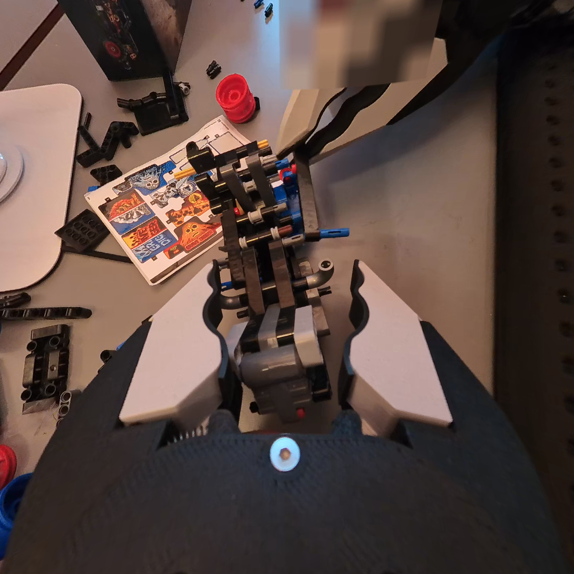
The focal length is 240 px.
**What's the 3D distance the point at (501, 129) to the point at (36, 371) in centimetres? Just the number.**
41

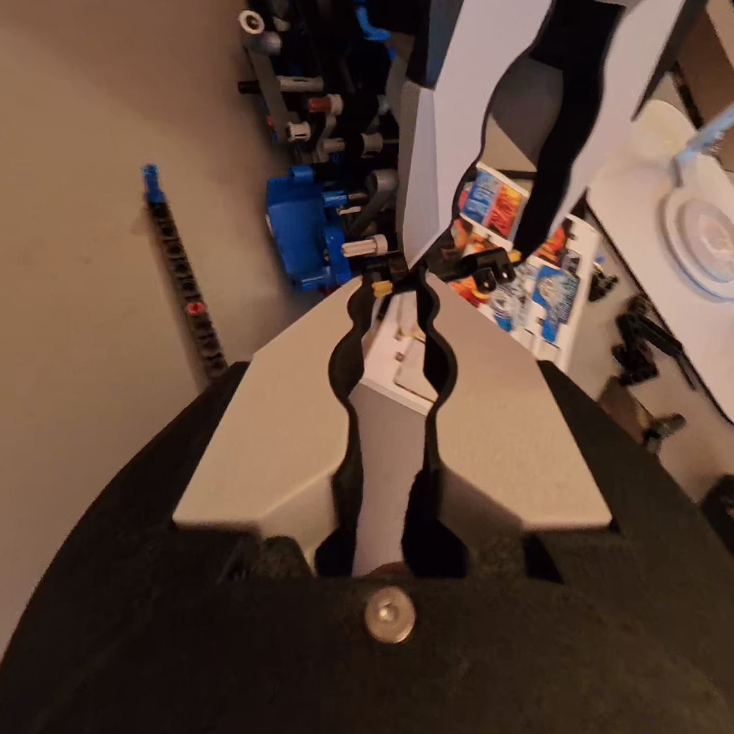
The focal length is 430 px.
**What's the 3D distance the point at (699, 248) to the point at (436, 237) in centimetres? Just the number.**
24

